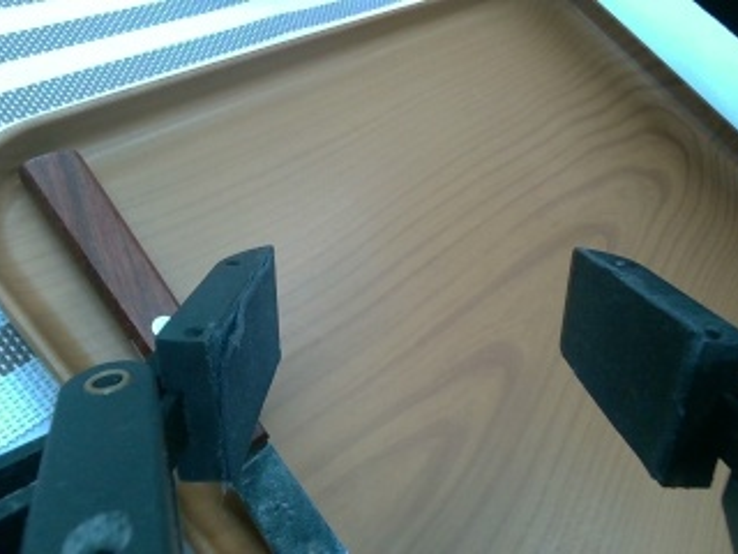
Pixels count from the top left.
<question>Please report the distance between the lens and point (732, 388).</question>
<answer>roughly 7.0 centimeters</answer>
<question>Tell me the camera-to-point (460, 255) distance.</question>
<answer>roughly 19.0 centimeters</answer>
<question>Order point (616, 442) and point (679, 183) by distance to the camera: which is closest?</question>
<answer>point (616, 442)</answer>
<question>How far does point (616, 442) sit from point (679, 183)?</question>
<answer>roughly 17.7 centimeters</answer>
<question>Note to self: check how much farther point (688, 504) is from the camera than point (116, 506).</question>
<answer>roughly 12.7 centimeters</answer>
